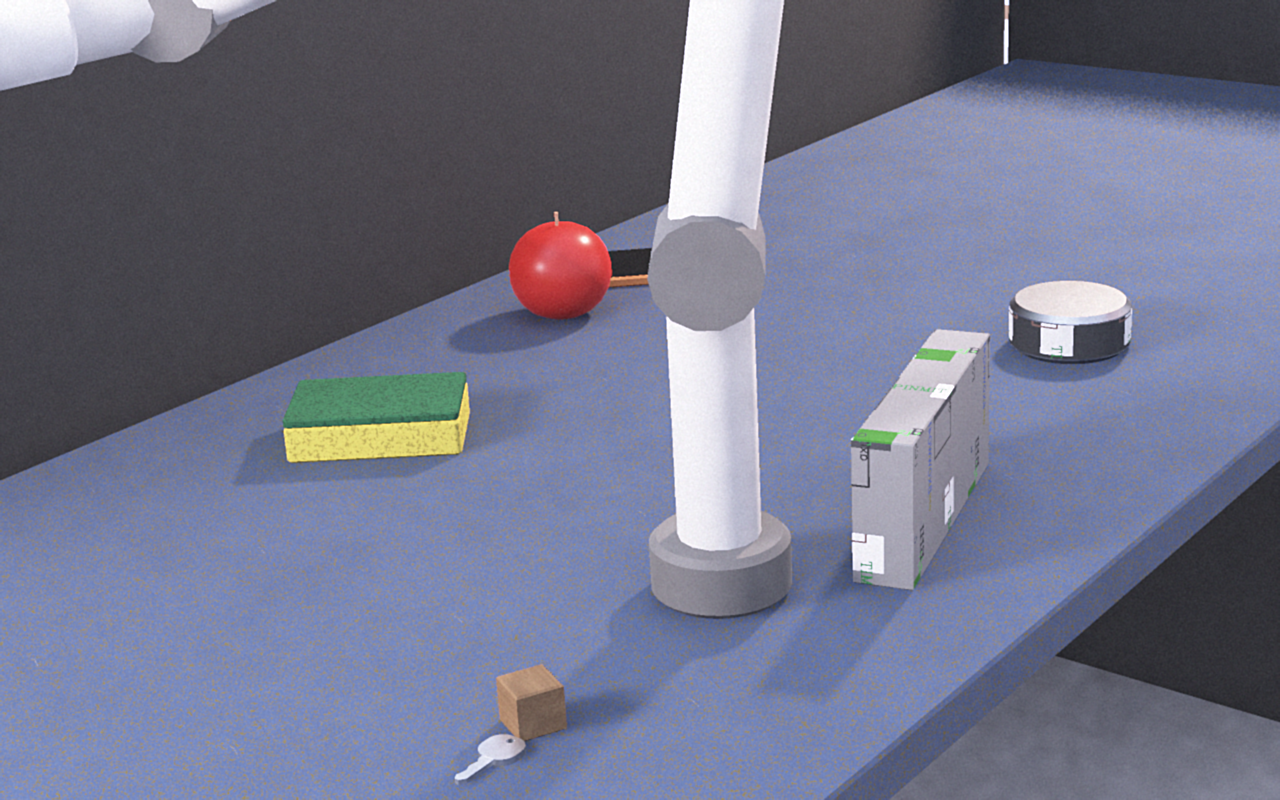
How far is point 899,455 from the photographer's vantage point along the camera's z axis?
3.562 ft

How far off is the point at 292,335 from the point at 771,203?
0.488m

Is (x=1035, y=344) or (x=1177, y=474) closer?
(x=1177, y=474)

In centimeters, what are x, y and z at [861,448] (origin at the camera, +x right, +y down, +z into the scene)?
(11.9, 2.6, 109.3)

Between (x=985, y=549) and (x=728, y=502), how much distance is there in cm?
16.9

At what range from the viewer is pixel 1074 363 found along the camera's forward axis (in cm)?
141.3

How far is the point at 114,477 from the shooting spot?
1318 mm

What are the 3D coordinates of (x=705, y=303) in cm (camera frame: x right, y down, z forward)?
(3.3, -4.9, 103.1)

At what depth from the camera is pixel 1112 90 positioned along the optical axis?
213.5 cm

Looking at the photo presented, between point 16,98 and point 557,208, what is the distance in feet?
1.824

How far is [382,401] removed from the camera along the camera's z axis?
1.334 meters

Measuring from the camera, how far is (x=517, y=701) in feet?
3.210

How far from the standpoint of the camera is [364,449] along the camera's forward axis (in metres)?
1.319

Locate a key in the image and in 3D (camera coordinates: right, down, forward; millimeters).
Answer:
[494, 755], at (-70, 170, 971)

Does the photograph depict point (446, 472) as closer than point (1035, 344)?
Yes

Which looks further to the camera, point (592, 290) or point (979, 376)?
point (592, 290)

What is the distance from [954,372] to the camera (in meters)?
1.175

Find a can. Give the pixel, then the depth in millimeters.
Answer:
[1070, 322], 1400 millimeters

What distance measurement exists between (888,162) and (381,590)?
3.032 feet
